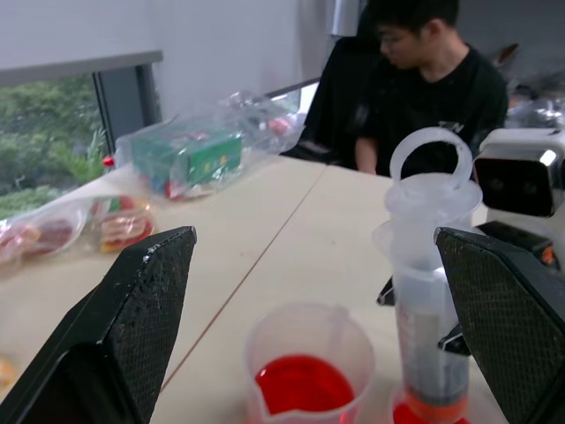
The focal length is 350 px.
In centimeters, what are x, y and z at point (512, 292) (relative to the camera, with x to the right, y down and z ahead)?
(4.6, 1.6, 6.9)

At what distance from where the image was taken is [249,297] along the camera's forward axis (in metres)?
0.421

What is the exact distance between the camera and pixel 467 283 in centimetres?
8.5

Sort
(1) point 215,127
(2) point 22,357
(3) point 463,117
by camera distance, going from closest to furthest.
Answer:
(2) point 22,357 → (1) point 215,127 → (3) point 463,117

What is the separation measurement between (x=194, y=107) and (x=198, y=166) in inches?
7.81

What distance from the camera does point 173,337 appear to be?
8.2 cm

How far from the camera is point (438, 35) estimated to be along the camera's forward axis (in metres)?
0.846

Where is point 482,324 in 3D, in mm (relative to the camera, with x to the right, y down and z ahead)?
(45, 25, 79)

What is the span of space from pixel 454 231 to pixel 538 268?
0.024 meters

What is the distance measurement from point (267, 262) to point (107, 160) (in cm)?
70.3

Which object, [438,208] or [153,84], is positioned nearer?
[438,208]

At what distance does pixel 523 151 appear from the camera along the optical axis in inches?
7.39

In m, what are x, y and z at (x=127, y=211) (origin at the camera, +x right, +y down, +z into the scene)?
(-0.226, -0.005, 0.504)

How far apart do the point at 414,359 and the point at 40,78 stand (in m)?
0.859

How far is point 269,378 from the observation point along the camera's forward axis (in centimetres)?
28.1

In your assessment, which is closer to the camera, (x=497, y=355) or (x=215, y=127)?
(x=497, y=355)

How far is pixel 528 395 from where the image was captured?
2.52 inches

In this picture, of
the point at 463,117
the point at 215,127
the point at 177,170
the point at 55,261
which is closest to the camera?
the point at 55,261

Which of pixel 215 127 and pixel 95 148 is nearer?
pixel 215 127

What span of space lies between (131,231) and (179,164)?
14.8cm

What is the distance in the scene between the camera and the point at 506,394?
0.228 feet

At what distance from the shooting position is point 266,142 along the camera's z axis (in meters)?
0.741
